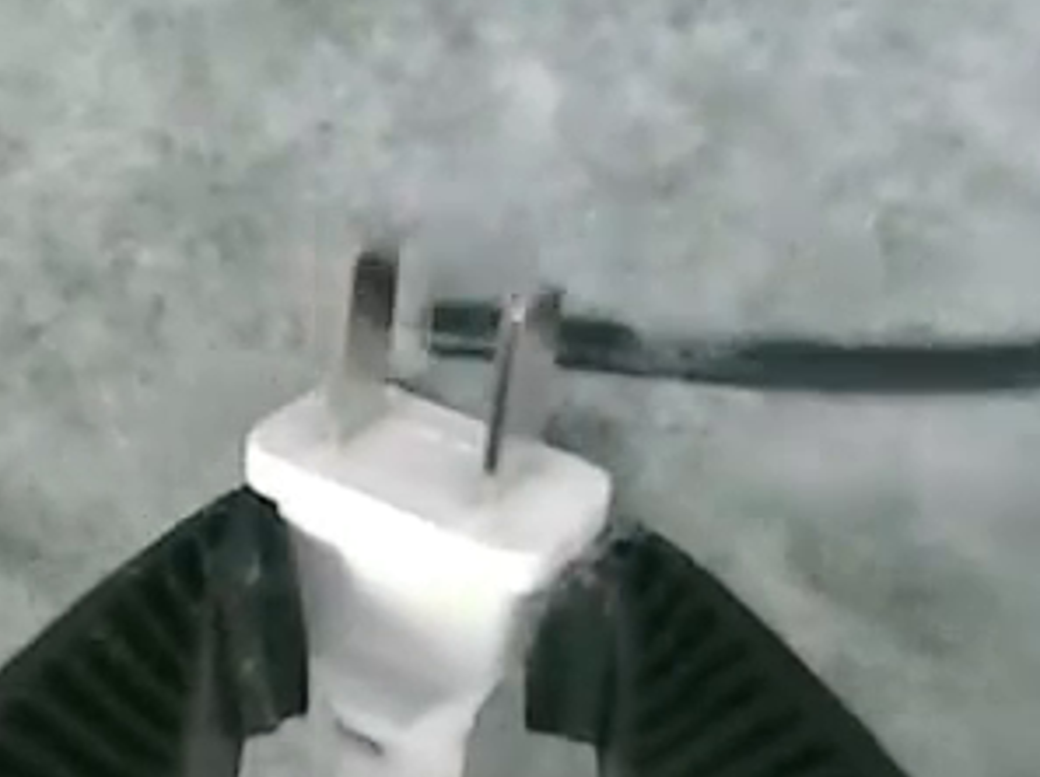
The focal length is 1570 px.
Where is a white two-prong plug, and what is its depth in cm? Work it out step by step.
Position in the image: (432, 519)
Edge pixels: (252, 489), (524, 617)
Size in pixels = sqrt((524 - 252)^2 + (617 - 489)^2) = 301 px
Real size: about 2.2 cm
Distance from the camera = focal length * real size / size in pixels = 1570 * 2.2 / 301 = 11.5 cm
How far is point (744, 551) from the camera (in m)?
0.129
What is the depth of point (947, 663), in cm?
13.4
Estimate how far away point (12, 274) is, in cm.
12.0
